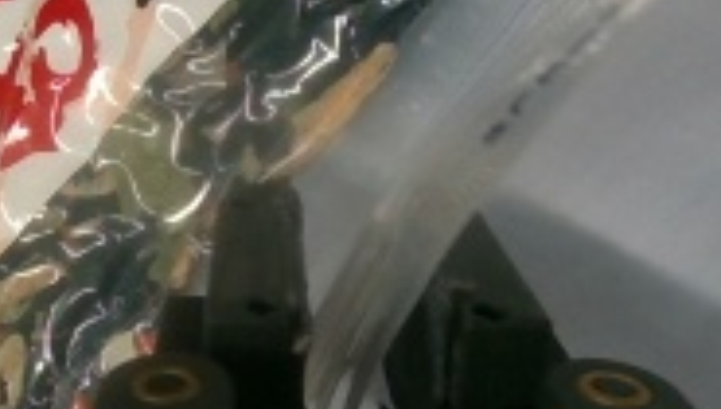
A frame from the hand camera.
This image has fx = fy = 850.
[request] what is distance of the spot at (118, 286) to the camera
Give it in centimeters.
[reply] 12.2 centimeters.
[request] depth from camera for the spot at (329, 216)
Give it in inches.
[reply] 4.5 inches.
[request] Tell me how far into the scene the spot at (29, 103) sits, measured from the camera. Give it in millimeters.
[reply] 140 millimeters.
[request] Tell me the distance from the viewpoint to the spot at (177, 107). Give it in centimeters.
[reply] 13.2 centimeters.
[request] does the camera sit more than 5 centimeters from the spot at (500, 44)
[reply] Yes.
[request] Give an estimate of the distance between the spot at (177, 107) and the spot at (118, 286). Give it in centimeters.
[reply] 3.0 centimeters.
